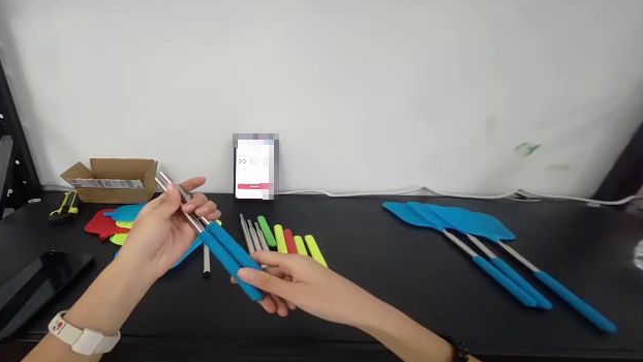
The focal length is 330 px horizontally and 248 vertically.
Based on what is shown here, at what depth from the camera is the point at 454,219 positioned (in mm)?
628

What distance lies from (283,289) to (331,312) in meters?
0.041

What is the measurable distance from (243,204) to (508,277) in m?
0.396

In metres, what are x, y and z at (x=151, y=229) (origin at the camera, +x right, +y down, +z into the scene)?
(-0.142, 0.056, 0.255)

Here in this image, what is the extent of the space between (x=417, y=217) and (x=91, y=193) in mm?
575

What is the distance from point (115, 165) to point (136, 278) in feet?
1.472

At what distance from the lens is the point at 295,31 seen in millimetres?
551

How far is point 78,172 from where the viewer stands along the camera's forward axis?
556mm

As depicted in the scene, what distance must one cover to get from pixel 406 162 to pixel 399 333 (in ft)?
1.545

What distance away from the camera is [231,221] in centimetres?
54.1

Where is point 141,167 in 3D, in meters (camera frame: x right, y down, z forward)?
(-0.354, -0.034, 0.592)

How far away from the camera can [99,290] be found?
232 mm

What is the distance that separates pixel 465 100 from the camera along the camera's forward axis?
2.232 feet

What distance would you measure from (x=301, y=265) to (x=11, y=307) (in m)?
0.642

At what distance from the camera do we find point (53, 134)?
525mm

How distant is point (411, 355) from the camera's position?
0.918 feet

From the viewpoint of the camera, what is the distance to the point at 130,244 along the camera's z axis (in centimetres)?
24.7

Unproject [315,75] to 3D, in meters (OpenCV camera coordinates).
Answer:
(-0.012, -0.244, 0.588)
